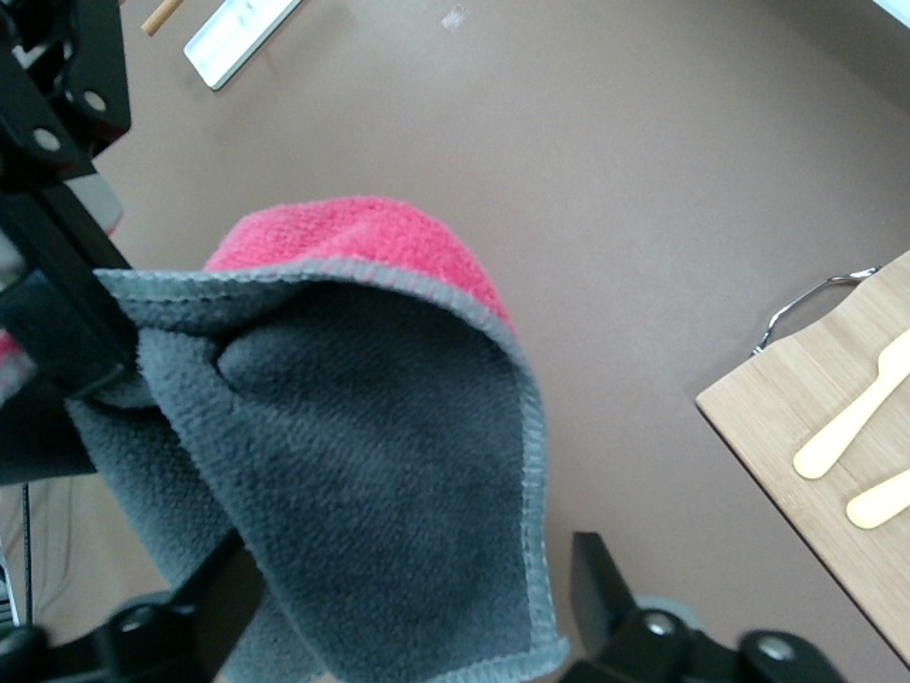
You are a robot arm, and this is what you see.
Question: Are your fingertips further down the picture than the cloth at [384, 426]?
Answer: yes

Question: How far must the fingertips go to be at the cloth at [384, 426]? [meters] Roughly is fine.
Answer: 0.05

